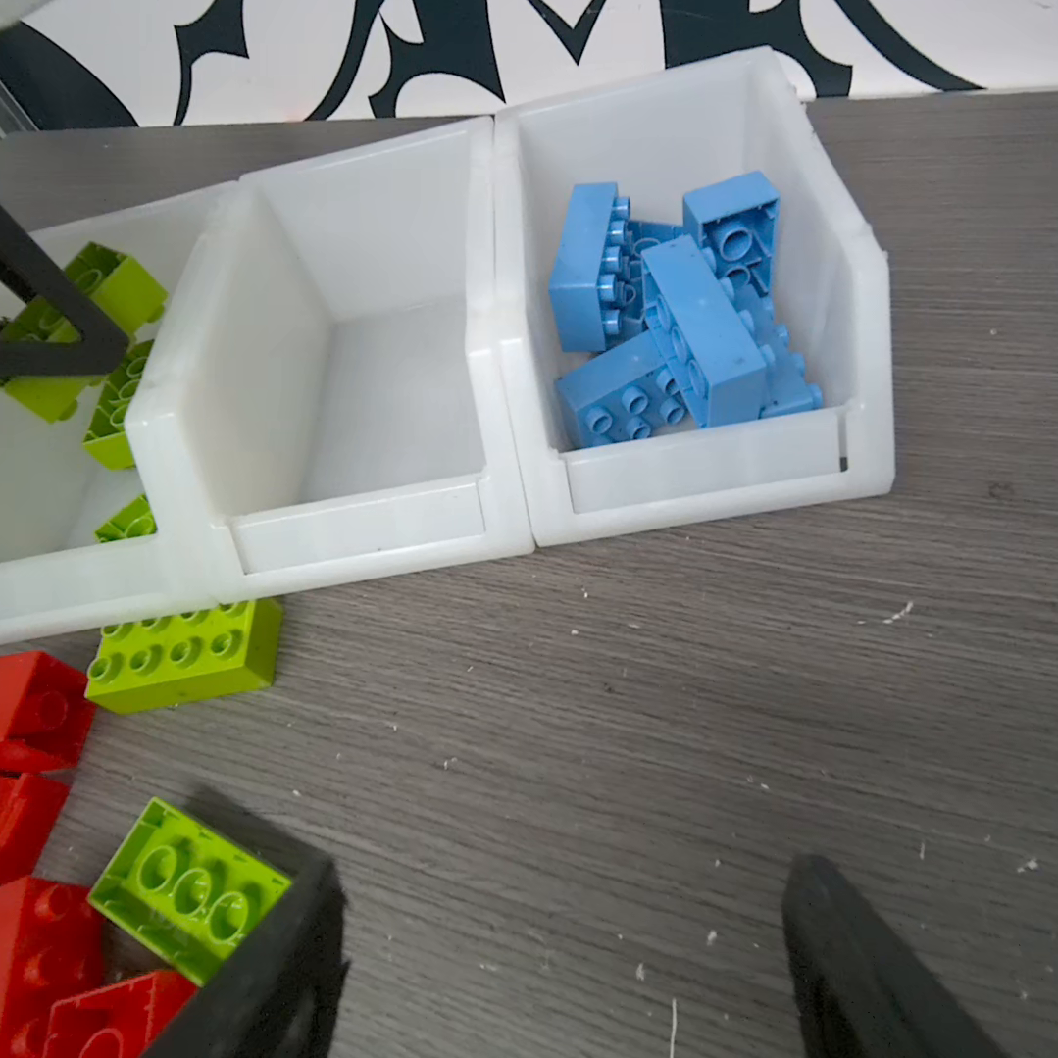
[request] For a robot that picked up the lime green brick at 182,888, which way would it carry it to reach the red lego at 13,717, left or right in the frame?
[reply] left
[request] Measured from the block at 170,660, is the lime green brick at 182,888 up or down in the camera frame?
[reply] down
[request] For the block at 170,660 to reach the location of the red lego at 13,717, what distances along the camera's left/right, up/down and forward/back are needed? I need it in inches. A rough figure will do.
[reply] left by 2, down by 1 and back by 0
